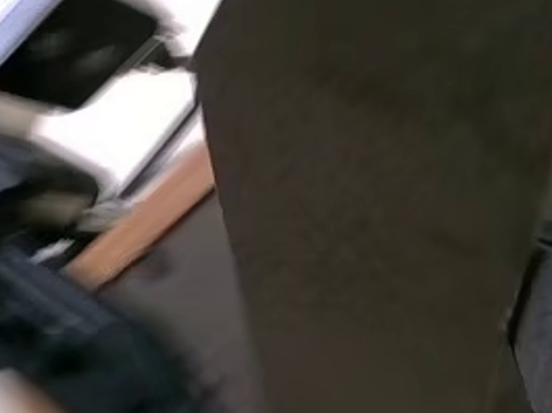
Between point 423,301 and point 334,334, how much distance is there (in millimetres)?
17

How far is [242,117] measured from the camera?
0.107 metres

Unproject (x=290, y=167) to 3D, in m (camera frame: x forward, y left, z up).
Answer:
(0.108, -0.002, 0.005)

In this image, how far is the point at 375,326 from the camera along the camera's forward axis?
0.386ft

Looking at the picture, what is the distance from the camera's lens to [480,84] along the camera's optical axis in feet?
0.303

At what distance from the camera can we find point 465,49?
9.1 centimetres

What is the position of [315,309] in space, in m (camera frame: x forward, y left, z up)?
(0.121, -0.005, -0.015)

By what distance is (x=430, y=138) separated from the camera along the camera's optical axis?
0.319 feet

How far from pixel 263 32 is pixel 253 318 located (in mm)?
47

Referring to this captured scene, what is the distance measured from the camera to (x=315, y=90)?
100 mm

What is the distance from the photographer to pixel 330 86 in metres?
0.099

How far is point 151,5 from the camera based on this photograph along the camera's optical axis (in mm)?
204

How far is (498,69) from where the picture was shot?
0.091 m

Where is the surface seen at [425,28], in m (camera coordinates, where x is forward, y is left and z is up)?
(0.091, -0.016, 0.019)
